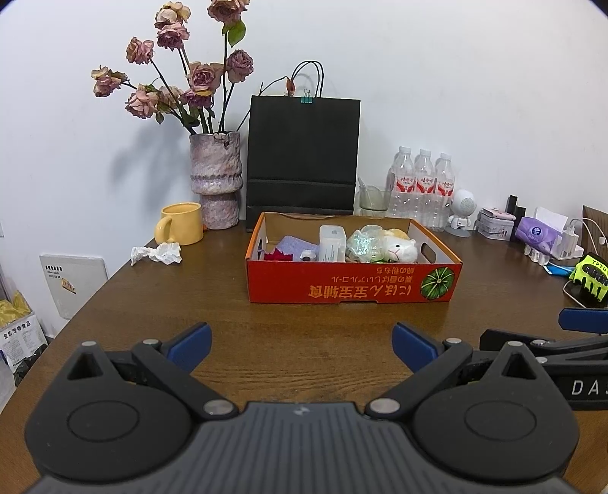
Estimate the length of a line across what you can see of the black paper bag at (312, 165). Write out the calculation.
True span ≈ 25.7 cm
Edges: (246, 161), (356, 168)
Apparent span = √((356 − 246)² + (168 − 161)²) = 110 px
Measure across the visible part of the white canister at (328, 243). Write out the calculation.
True span ≈ 4.2 cm
Edges: (319, 243), (345, 244)
Apparent span = √((345 − 319)² + (244 − 243)²) = 26 px
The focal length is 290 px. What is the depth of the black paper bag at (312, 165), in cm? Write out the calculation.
Depth = focal length × true span ÷ apparent span = 290 × 25.7 ÷ 110 = 67.8 cm
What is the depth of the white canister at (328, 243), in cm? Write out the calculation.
Depth = focal length × true span ÷ apparent span = 290 × 4.2 ÷ 26 = 46.8 cm
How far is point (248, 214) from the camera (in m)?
0.677
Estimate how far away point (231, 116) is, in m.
0.688
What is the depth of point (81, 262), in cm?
85.3
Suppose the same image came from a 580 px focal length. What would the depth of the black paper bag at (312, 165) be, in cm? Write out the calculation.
Depth = focal length × true span ÷ apparent span = 580 × 25.7 ÷ 110 = 135.5 cm
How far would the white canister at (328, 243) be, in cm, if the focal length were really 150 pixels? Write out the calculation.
Depth = focal length × true span ÷ apparent span = 150 × 4.2 ÷ 26 = 24.2 cm
